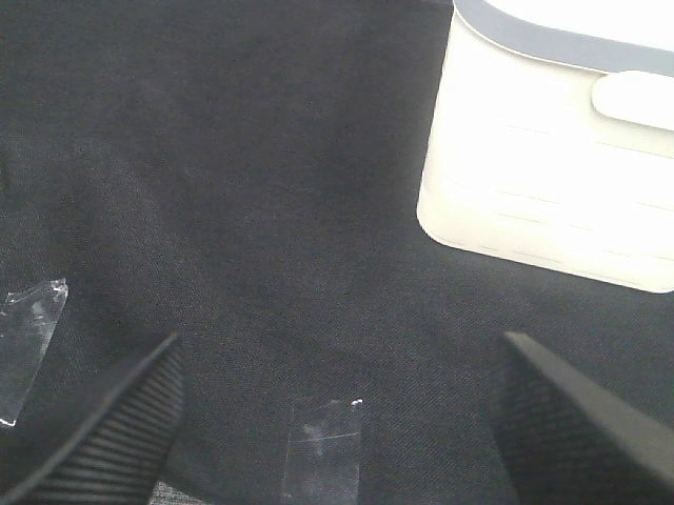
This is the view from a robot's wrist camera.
depth margin the spot at pixel (398, 282) over the spot at pixel (650, 28) = 14.2 cm
depth margin the spot at pixel (498, 188) over the spot at pixel (568, 94) = 7.0 cm
spatial distance the spot at pixel (498, 188) to the spot at pixel (104, 18) = 42.5 cm
true distance the spot at pixel (313, 99) to the spot at pixel (568, 94) = 26.6 cm
measured depth of the spot at pixel (291, 108) = 47.7 cm
